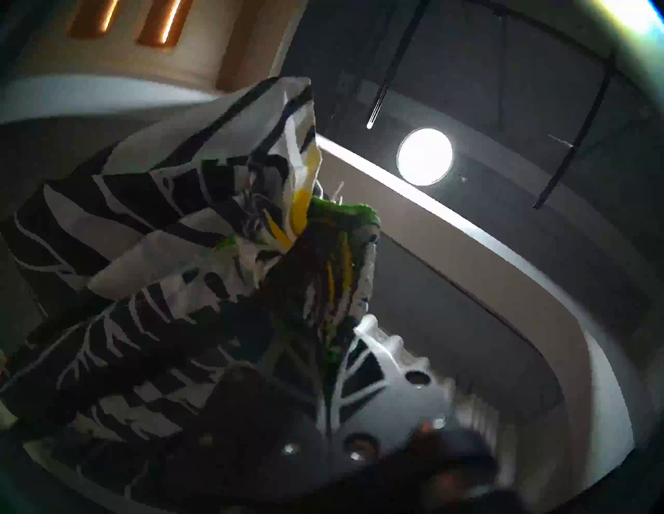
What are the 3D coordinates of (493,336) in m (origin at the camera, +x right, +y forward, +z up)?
(2.176, 3.076, -1.080)

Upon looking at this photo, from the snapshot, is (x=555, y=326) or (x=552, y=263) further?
(x=552, y=263)

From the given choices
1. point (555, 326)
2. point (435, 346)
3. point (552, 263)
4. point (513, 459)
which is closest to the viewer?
point (555, 326)

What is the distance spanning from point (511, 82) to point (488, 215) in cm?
163.9

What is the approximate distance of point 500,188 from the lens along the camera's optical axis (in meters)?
2.99

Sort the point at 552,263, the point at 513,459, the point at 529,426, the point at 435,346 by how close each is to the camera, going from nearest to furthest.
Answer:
the point at 513,459 < the point at 529,426 < the point at 552,263 < the point at 435,346

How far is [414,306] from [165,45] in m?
4.02

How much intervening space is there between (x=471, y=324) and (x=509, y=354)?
2.029 feet

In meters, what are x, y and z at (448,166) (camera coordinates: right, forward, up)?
(0.923, 1.866, 0.678)

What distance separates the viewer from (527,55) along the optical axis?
2.15 meters

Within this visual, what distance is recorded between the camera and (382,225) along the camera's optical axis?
1228 millimetres

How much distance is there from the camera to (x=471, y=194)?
3.20m

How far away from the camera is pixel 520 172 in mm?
2804

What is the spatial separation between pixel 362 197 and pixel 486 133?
265.9 centimetres

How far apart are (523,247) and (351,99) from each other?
3.15m

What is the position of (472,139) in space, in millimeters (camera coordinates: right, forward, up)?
(1858, 3014, 1489)

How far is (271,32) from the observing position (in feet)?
5.97

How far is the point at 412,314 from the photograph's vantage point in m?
3.65

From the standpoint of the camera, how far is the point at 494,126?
108.31 inches

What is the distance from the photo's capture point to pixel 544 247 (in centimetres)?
282.9

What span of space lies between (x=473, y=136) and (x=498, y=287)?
284.0 centimetres

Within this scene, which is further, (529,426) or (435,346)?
(435,346)
